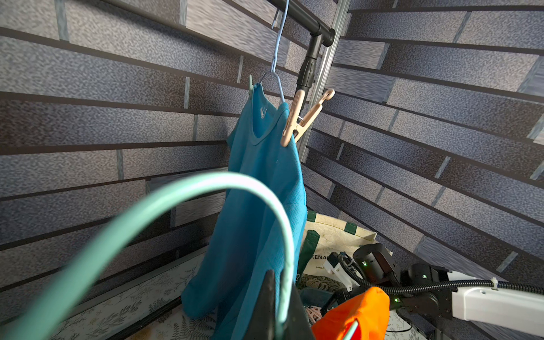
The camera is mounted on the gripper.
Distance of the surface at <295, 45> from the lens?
26.7 inches
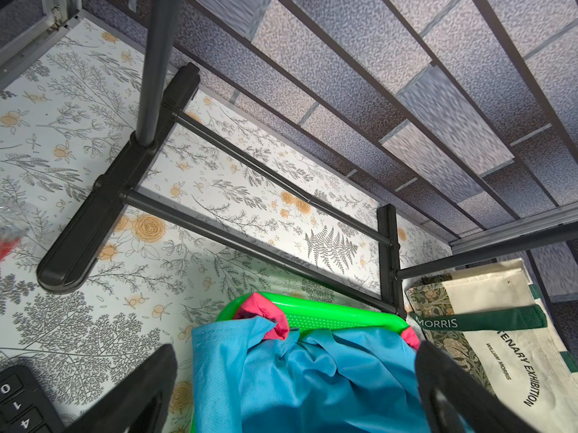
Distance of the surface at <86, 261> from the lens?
10.6 inches
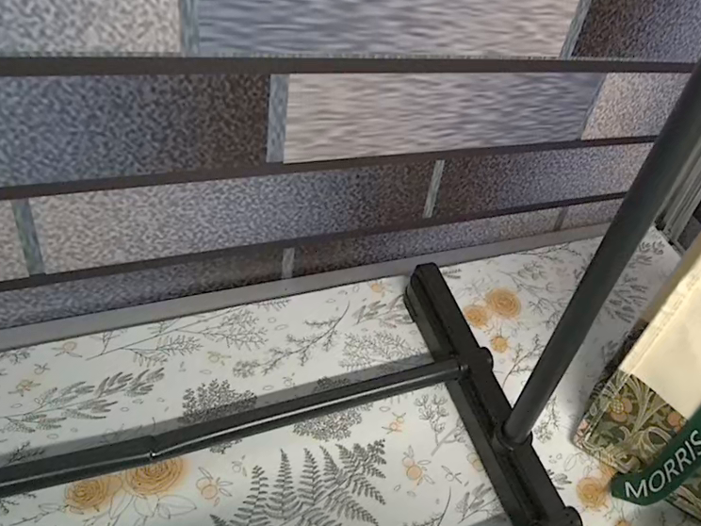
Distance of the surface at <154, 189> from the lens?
22.0 inches
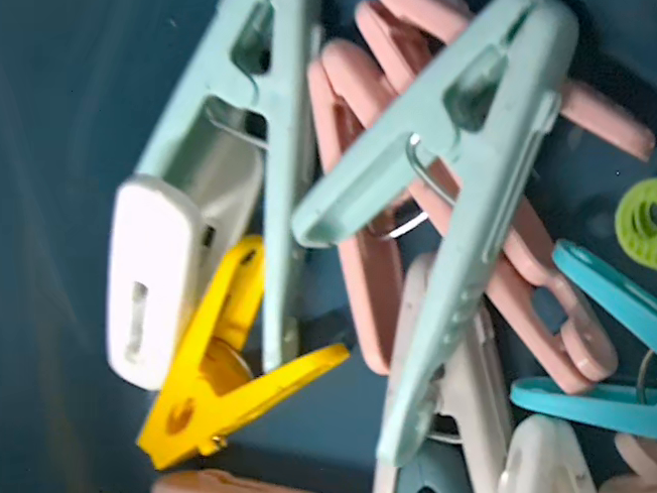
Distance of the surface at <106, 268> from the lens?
6.9 inches
